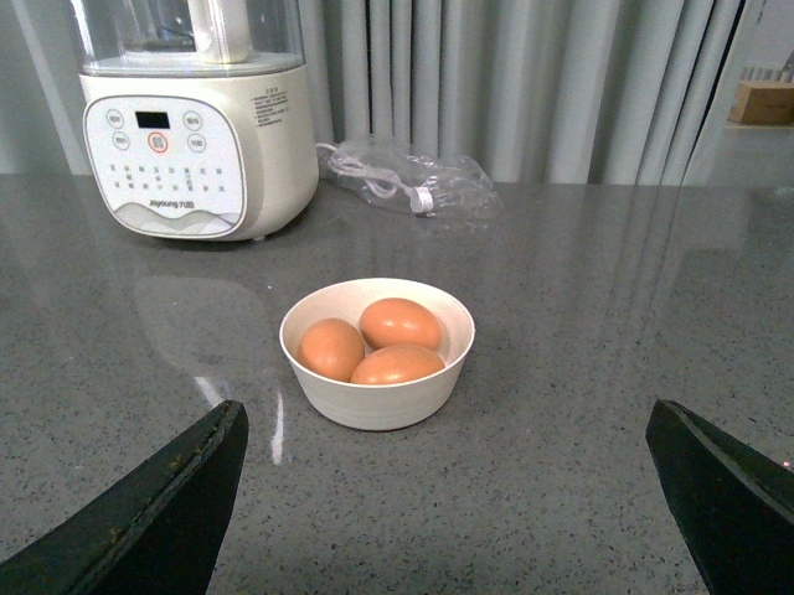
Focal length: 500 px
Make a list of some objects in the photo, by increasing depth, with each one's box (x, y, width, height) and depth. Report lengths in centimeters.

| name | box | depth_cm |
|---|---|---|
| white bowl | [279, 278, 196, 152] | 27.1 |
| brown egg | [350, 343, 94, 43] | 27.7 |
| brown egg | [297, 317, 68, 65] | 29.2 |
| brown egg | [359, 298, 83, 52] | 32.3 |
| white power cord | [316, 143, 117, 71] | 64.0 |
| clear plastic bag | [318, 135, 182, 84] | 65.5 |

